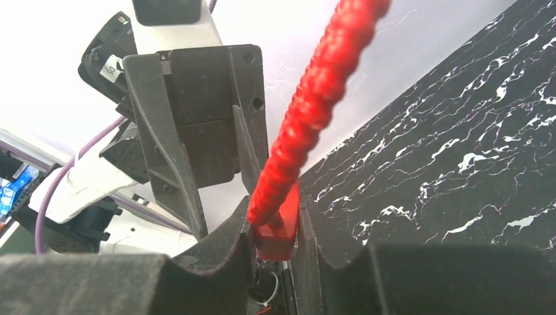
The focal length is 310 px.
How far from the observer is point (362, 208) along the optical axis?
57.6 centimetres

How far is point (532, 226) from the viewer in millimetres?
366

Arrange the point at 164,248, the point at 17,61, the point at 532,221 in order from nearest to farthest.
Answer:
the point at 532,221 → the point at 164,248 → the point at 17,61

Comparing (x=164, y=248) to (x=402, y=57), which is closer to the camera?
(x=164, y=248)

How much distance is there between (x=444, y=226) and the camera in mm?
445

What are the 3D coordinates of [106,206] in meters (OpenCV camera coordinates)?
(-0.273, 0.078, 0.489)

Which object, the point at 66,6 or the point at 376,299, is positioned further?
the point at 66,6

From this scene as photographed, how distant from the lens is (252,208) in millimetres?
109

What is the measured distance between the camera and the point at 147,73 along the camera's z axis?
18.8 centimetres

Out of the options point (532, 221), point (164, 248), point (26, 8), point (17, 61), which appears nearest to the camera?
point (532, 221)

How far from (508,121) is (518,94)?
5.5cm

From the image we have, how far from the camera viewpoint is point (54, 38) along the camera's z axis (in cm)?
60.0

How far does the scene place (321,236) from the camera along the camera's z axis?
91 mm

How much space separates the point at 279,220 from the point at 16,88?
77.4cm

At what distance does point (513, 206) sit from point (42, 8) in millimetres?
833

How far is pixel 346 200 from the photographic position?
620 millimetres

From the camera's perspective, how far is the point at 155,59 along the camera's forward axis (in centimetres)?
19.0

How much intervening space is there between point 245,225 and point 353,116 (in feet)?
2.345

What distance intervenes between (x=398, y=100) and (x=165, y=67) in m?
0.596

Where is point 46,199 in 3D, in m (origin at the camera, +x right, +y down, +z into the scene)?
(-0.296, 0.053, 0.393)

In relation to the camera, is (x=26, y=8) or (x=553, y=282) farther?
(x=26, y=8)

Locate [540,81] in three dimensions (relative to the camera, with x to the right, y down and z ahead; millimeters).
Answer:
(407, -117, 466)

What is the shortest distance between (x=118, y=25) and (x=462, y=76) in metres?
0.593
